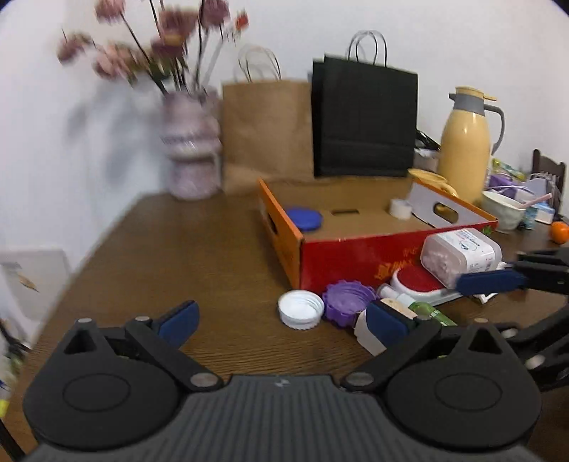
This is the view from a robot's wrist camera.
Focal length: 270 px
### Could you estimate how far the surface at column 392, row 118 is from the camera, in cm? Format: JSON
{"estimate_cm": 54.4}

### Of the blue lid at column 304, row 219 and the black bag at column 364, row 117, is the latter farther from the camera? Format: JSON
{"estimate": true}

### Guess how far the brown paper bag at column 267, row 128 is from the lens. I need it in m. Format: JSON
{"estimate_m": 0.555}

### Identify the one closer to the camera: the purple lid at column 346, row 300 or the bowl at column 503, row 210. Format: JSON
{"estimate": "purple lid"}

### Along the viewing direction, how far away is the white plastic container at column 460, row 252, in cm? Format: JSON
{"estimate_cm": 21.8}

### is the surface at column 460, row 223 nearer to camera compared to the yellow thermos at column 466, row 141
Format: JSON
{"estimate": true}

